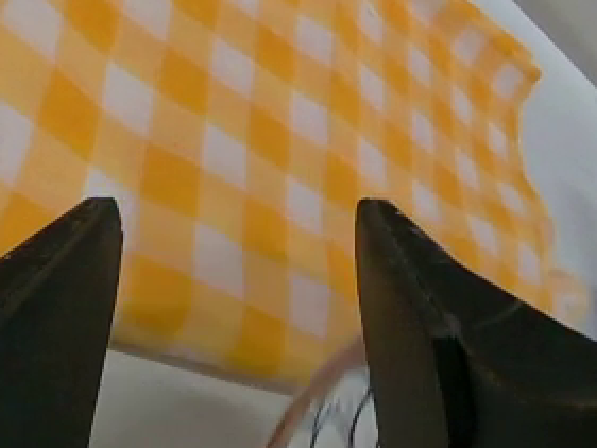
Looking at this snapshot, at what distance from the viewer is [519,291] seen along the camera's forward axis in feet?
1.71

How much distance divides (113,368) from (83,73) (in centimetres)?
10.7

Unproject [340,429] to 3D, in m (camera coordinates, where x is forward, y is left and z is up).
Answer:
(0.272, -0.013, -0.064)

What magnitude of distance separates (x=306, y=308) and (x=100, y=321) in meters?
0.23

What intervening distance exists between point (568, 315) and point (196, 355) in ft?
1.05

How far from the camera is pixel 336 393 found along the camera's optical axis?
0.27 metres

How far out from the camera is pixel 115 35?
0.32 meters

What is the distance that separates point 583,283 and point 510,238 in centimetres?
16.9

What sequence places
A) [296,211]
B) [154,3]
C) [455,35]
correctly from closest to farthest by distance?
[154,3]
[296,211]
[455,35]

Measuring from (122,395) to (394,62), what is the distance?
28.4 centimetres

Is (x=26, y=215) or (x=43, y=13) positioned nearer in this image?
(x=26, y=215)

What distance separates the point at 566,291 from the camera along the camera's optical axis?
0.56 meters

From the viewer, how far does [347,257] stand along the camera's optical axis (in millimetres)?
394

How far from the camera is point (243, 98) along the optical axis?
0.38m

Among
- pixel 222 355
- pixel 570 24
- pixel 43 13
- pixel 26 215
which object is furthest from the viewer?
pixel 570 24

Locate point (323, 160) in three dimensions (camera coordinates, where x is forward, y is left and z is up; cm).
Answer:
(41.0, -1.2, 3.2)

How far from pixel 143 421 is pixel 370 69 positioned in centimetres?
25.3

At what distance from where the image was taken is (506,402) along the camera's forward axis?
2.50 inches

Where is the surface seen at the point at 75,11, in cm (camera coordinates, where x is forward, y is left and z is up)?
(30.6, 8.5, 8.0)

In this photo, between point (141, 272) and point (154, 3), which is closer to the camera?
point (141, 272)

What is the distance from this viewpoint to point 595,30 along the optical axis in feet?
2.69

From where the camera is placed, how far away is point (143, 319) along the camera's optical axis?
29.4 cm

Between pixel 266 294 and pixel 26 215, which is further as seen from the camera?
pixel 266 294
